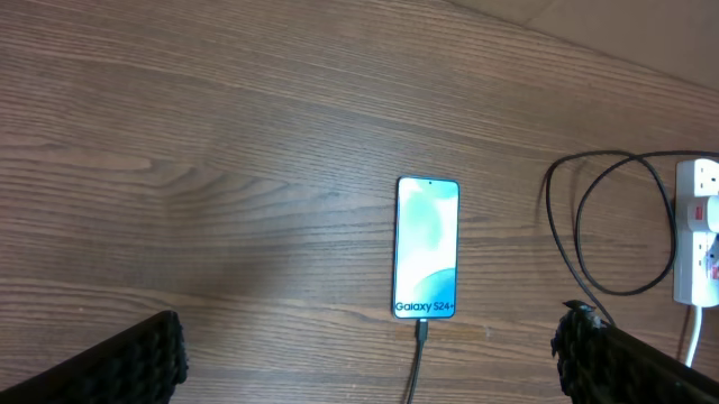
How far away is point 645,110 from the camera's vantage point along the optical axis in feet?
1.718

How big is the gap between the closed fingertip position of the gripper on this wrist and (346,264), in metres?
0.302

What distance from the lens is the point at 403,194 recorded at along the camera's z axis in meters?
0.408

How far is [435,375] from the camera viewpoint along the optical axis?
0.415 metres

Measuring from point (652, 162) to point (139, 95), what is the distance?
0.659 m

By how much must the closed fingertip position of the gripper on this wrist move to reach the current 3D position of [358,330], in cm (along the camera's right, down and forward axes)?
(0.0, 10.4, 30.0)

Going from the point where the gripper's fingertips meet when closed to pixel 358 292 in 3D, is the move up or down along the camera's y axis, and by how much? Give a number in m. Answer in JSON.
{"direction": "down", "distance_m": 0.063}

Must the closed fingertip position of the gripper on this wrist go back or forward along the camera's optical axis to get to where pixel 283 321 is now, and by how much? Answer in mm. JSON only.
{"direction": "forward", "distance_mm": 279}

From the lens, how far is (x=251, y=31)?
0.382 metres

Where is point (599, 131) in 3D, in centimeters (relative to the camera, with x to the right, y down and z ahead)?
(33.0, -9.8, 49.9)

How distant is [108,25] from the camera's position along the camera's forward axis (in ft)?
1.139

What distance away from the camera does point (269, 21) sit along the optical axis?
0.388 meters

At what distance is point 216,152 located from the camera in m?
0.367

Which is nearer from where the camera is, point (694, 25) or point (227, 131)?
point (227, 131)

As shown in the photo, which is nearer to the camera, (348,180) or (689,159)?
(348,180)

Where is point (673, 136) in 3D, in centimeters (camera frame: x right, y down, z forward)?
(46.5, -9.9, 53.5)

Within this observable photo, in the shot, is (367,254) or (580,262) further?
(580,262)

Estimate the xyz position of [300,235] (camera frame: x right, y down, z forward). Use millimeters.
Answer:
(-63, 34, 384)

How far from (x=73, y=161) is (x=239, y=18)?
213 mm

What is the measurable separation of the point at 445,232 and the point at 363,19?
26.2 centimetres

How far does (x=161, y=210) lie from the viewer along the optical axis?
1.149ft

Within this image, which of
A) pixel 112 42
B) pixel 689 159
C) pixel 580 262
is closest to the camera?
pixel 112 42

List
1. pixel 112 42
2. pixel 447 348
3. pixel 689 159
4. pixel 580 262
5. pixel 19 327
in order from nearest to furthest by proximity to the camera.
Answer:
pixel 19 327 < pixel 112 42 < pixel 447 348 < pixel 580 262 < pixel 689 159

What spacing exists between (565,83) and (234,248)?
47.0cm

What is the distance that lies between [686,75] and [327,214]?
0.575 m

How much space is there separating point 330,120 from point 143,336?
1.122ft

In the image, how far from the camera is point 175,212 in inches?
13.91
